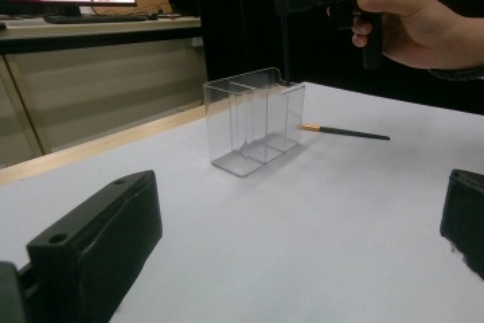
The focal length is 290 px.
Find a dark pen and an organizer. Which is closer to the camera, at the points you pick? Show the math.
Dark pen: pixel (308, 127), depth ≈ 46.7 cm
Organizer: pixel (253, 104), depth ≈ 30.8 cm
Depths: 30.8 < 46.7
Closer: organizer
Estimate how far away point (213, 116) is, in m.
0.326
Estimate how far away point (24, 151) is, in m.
1.230
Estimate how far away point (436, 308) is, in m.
0.200
